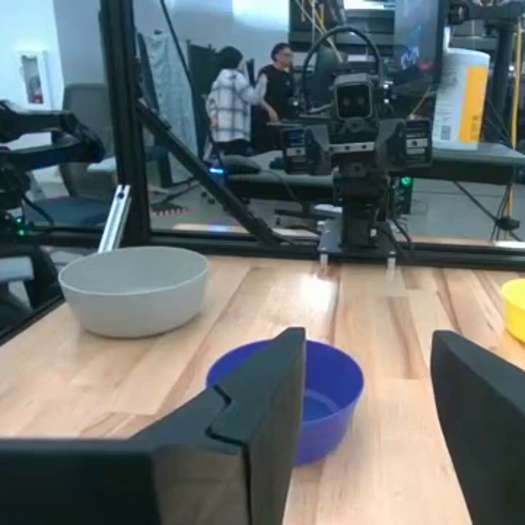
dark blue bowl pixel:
(x=324, y=385)
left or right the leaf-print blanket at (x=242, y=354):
No leaf-print blanket in this image.
